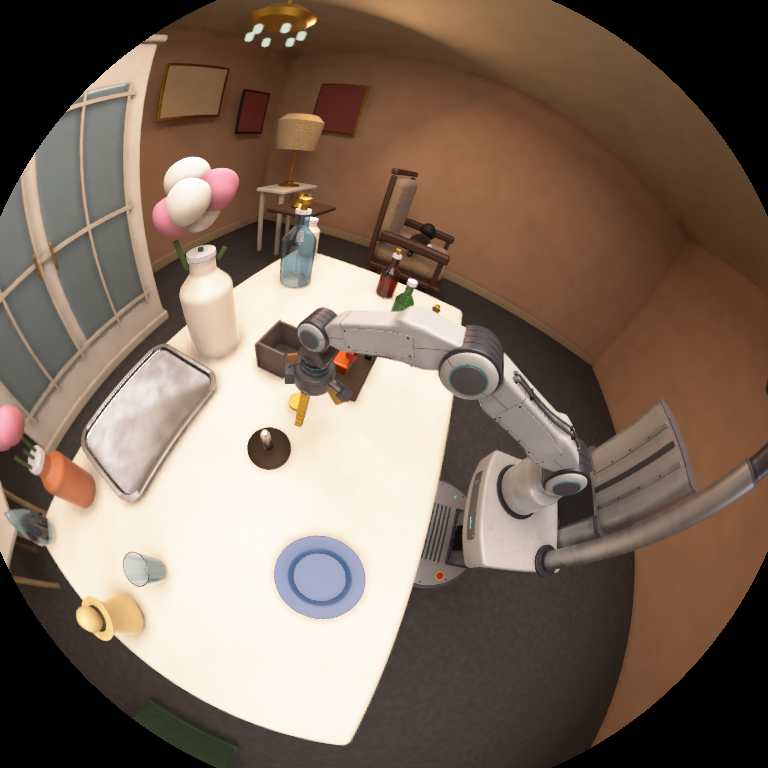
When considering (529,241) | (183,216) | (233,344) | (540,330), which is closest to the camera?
(183,216)

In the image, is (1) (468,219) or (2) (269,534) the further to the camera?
(1) (468,219)

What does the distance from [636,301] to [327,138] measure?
5203 millimetres

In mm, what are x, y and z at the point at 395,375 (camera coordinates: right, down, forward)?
(39, -29, 865)

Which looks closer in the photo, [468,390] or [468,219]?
[468,390]

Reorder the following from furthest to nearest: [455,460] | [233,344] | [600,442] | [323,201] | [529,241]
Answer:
[323,201]
[529,241]
[600,442]
[455,460]
[233,344]

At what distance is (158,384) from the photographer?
561mm

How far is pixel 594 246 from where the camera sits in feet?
7.348

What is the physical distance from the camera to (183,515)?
40.3 cm

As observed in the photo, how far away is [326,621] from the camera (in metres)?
0.365

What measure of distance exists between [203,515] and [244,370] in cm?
44.4

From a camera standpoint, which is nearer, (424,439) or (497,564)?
(497,564)

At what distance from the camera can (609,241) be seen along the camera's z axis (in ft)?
6.806

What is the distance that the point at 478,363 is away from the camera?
309 millimetres

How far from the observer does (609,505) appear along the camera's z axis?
0.377 meters

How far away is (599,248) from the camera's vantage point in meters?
2.220

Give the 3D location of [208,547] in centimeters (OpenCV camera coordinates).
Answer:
(-39.4, 36.7, 38.5)

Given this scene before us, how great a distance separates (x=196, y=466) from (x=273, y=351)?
0.378 m

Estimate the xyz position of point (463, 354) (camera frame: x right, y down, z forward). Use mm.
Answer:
(103, -38, 314)

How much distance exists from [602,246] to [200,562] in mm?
4508

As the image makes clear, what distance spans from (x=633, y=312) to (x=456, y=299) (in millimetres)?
3129

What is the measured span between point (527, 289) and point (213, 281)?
12.460 ft

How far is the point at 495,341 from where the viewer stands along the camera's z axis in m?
0.337
